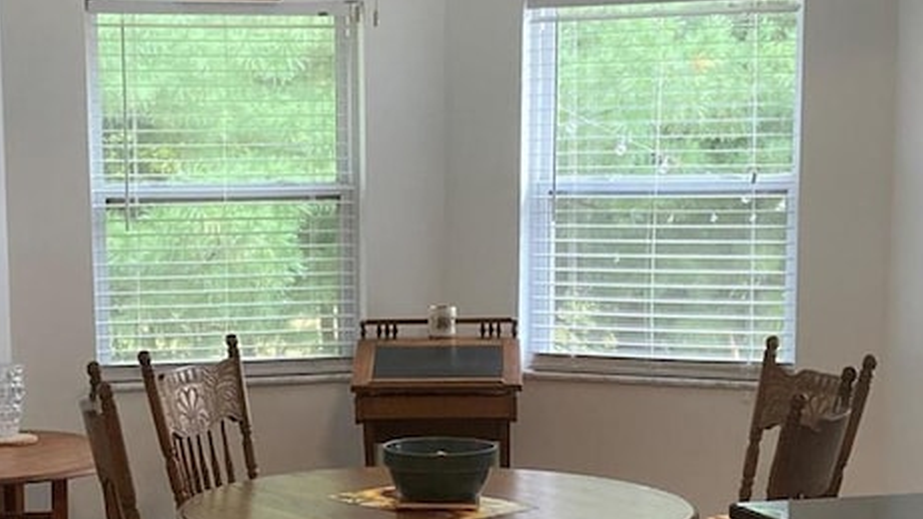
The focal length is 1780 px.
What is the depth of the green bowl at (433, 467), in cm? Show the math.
Endpoints: (382, 464), (497, 464)
True size ≈ 24.6 cm
Size in pixels = 497 - 382 = 115 px
Depth = focal length × true size / size in pixels = 1780 × 24.6 / 115 = 380.8 cm
